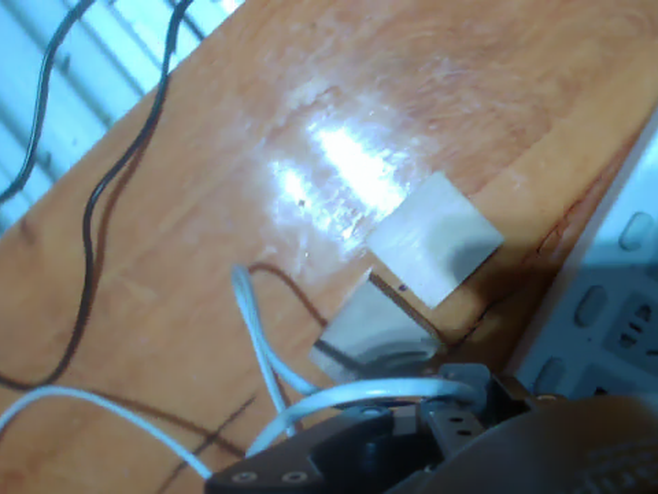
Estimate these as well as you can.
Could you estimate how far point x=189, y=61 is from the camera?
approximately 0.355 m
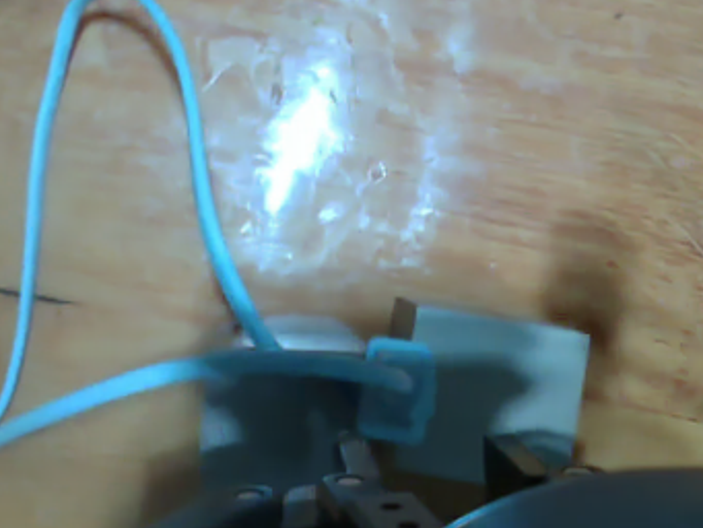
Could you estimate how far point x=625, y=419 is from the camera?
approximately 0.327 m
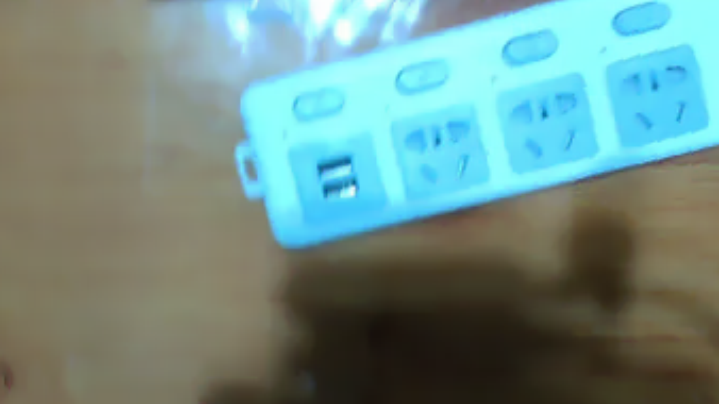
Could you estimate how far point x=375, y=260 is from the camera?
approximately 0.425 m
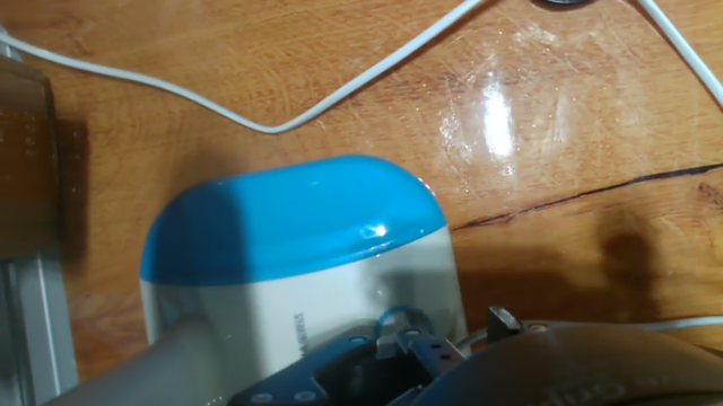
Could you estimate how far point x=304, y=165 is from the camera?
approximately 0.251 m
